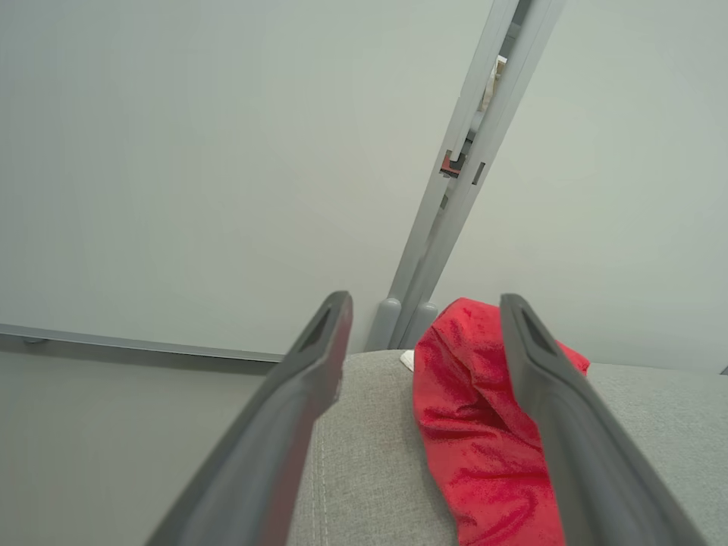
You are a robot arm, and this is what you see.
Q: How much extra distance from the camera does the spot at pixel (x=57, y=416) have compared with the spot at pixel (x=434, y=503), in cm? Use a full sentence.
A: The spot at pixel (x=57, y=416) is more remote from the camera than the spot at pixel (x=434, y=503) by 34.7 cm.
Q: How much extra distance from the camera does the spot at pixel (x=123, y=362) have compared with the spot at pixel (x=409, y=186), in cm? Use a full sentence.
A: The spot at pixel (x=123, y=362) is more remote from the camera than the spot at pixel (x=409, y=186) by 15.1 cm.
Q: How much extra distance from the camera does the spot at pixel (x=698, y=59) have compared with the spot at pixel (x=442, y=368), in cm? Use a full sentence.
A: The spot at pixel (x=698, y=59) is more remote from the camera than the spot at pixel (x=442, y=368) by 20.3 cm.
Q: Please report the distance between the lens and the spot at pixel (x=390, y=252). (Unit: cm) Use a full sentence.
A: The spot at pixel (x=390, y=252) has a depth from the camera of 60.5 cm.
